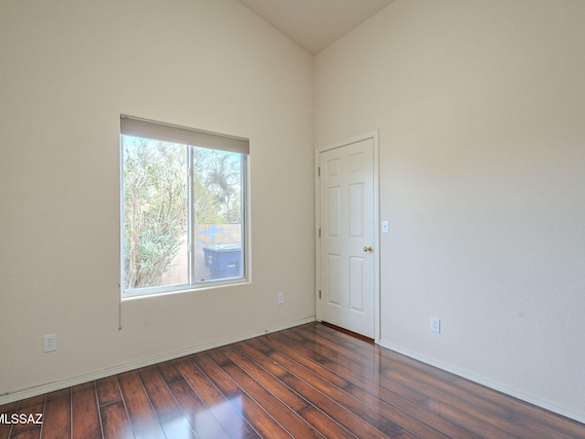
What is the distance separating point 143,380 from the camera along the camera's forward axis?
228 cm

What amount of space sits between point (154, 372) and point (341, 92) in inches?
133

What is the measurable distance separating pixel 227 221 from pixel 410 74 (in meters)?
2.27

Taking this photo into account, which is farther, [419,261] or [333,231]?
[333,231]

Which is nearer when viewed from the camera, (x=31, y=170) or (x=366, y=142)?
(x=31, y=170)

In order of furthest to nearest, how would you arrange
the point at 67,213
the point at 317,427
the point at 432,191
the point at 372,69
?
the point at 372,69 > the point at 432,191 > the point at 67,213 > the point at 317,427

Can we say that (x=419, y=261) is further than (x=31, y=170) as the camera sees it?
Yes

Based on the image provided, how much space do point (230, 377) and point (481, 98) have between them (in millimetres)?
2930

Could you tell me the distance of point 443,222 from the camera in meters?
2.58

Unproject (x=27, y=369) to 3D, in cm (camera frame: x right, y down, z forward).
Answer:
(-188, 106, 204)

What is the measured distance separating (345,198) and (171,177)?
1.87 m

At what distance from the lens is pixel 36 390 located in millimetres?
2059

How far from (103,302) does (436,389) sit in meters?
2.64

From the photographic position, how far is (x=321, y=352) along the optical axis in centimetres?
285

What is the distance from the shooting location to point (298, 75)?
3685mm

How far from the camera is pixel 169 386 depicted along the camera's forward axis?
2222mm

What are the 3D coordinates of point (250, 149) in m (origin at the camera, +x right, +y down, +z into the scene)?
(-0.46, -0.76, 3.21)

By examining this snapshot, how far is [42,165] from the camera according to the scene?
2102 mm

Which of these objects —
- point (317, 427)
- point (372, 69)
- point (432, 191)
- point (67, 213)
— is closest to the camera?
point (317, 427)

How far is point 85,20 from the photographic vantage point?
7.44 feet

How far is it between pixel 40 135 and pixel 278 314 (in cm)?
272

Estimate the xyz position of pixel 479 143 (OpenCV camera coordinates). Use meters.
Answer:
(1.44, -0.59, 2.37)

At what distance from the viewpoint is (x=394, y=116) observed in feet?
9.64
